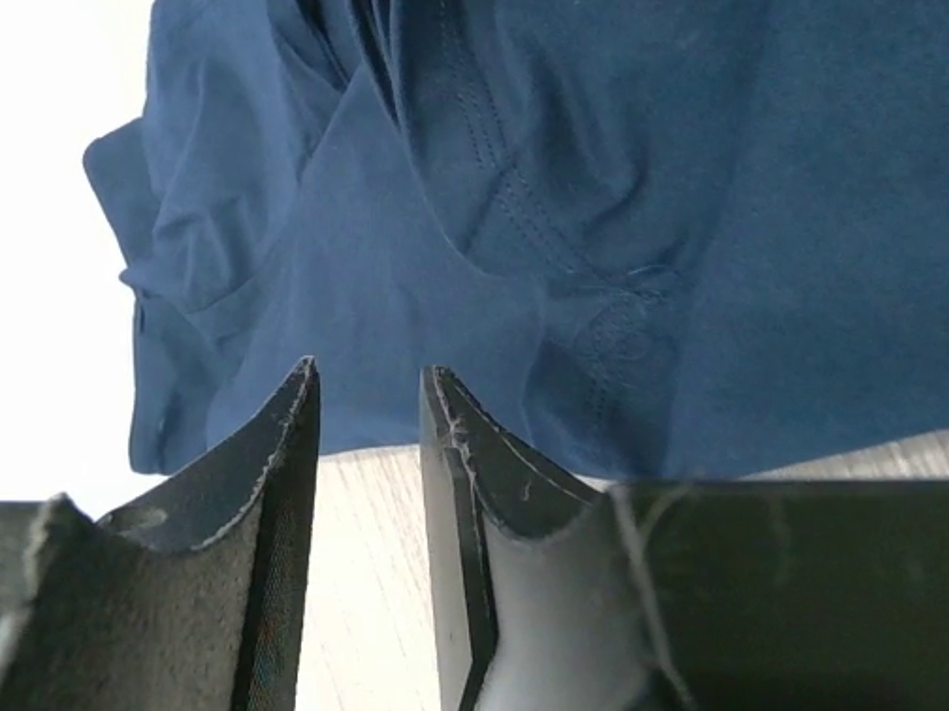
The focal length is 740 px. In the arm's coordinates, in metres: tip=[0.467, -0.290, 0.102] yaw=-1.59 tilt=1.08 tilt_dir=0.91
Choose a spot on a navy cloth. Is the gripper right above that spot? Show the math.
Navy cloth: pixel (637, 113)
Spot straight below the gripper: (599, 312)
Gap right in the image ≈ 0.005 m
Gap up in the image ≈ 0.050 m
Image right, in the arm's axes = (cos(yaw), sin(yaw)) = (cos(-1.59), sin(-1.59)) = (-0.019, -1.000)
Image up, in the arm's axes = (-sin(yaw), cos(yaw)) = (1.000, -0.019)
Move = gap right × image right + gap up × image up = 0.005 × (-0.019, -1.000) + 0.050 × (1.000, -0.019) = (0.050, -0.006) m
Goal = tip + move = (0.467, -0.290) + (0.050, -0.006) = (0.517, -0.296) m
Distance to move = √(0.050² + (-0.006)²) = 0.050 m
Lined up (within 0.02 m)? 0.050 ≥ 0.02, so no
